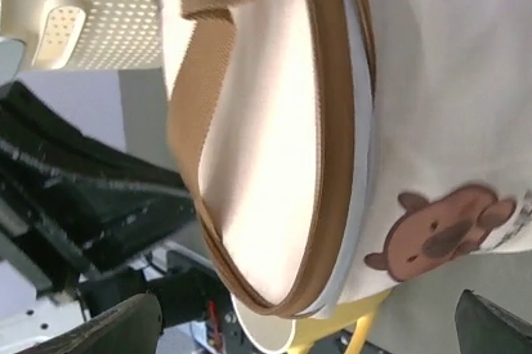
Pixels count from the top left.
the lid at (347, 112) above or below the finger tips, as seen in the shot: above
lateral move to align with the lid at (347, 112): 1.1 centimeters to the right
